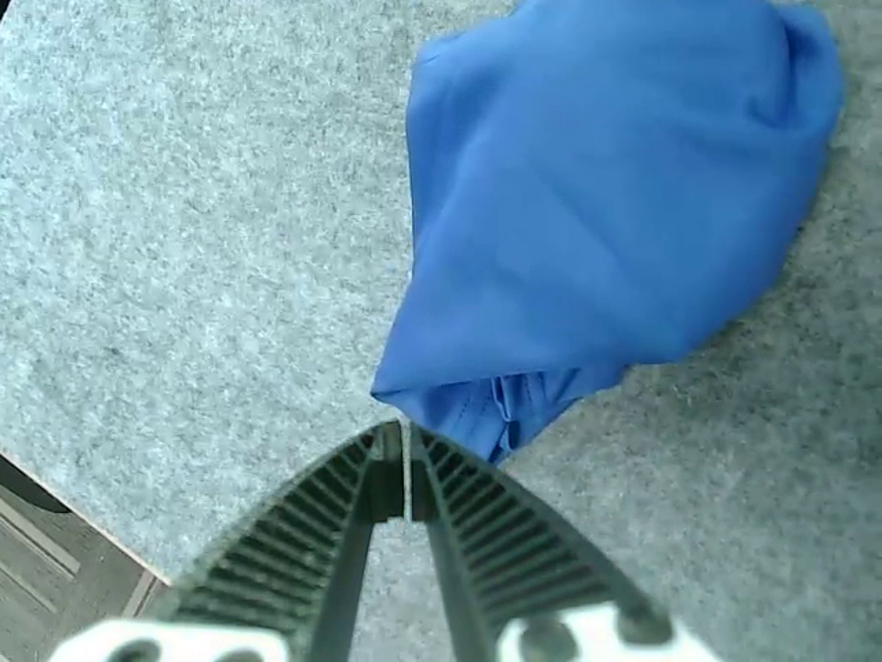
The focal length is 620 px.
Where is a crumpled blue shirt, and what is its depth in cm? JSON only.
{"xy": [605, 206], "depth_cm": 19.1}
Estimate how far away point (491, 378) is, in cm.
23.6
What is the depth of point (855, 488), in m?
0.22
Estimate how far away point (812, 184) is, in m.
0.19
